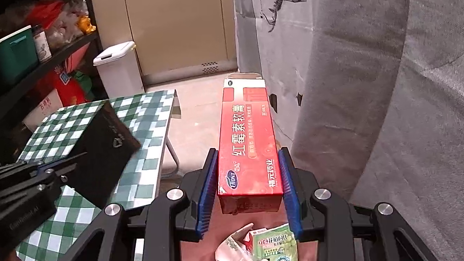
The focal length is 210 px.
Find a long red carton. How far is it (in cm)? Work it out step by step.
Location: (247, 139)
Endpoints: (219, 144), (275, 142)
Size in pixels = √((275 − 219)² + (144 − 142)²) = 56 px
True size ≈ 3.3 cm
Depth = focal length × true size ÷ size in pixels = 210 × 3.3 ÷ 56 = 12.4 cm
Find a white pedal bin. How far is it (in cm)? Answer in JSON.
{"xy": [120, 70], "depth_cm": 92.7}
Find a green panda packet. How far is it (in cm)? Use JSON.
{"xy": [276, 257], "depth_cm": 33.1}
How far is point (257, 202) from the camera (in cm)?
10.3
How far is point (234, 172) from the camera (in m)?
0.108
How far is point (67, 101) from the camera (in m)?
0.713
